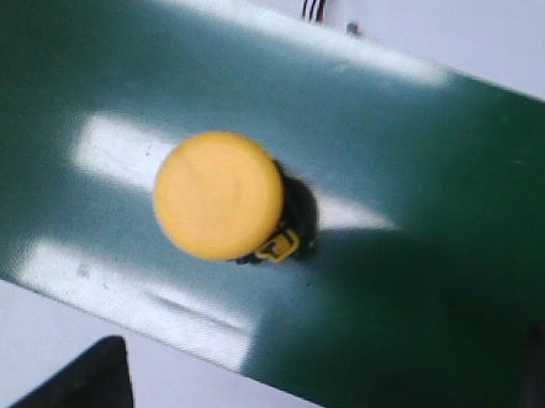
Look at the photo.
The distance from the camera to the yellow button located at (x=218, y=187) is 12 centimeters.
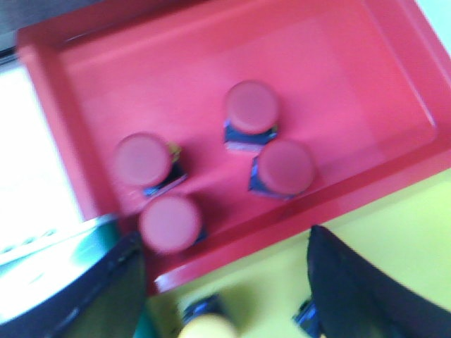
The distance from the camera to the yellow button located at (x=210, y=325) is 21 centimeters.
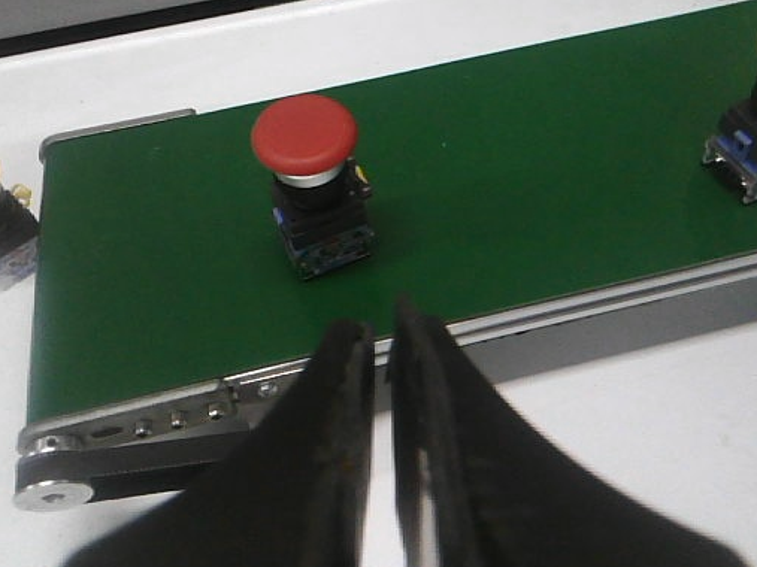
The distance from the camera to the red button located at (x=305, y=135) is 26 centimeters.
